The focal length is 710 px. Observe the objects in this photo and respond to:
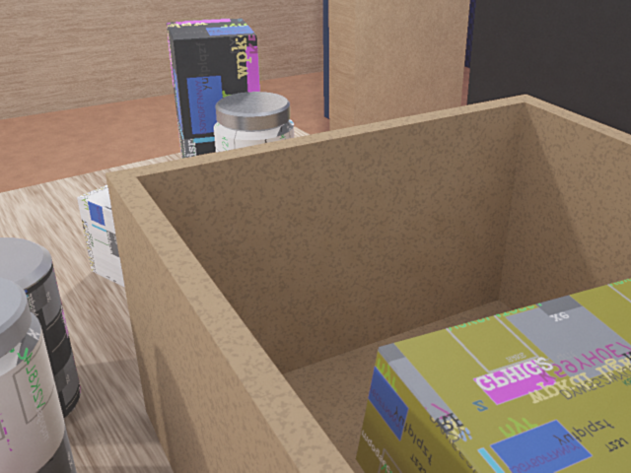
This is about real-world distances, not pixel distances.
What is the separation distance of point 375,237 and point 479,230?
0.094 m

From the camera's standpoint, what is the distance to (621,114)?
894 millimetres

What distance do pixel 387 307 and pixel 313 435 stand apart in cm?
30.8

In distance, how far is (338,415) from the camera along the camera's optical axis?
1.500 feet

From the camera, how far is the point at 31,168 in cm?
268.4

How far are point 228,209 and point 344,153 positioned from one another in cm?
8.1

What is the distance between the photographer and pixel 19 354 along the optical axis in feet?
1.085

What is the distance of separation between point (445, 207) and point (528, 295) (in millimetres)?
104

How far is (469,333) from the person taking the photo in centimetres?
27.8

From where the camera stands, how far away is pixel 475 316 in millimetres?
550

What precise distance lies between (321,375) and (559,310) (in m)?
0.228

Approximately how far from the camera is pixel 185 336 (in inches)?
11.71

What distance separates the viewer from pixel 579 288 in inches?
19.07

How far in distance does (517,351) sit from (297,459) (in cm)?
11.0

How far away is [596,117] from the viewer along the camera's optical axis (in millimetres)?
927

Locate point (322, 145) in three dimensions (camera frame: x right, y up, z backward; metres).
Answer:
(0.005, 0.055, -0.429)

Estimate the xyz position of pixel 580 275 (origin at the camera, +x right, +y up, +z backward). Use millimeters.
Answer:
(183, -27, -481)

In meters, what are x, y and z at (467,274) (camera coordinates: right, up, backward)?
(0.118, -0.029, -0.540)
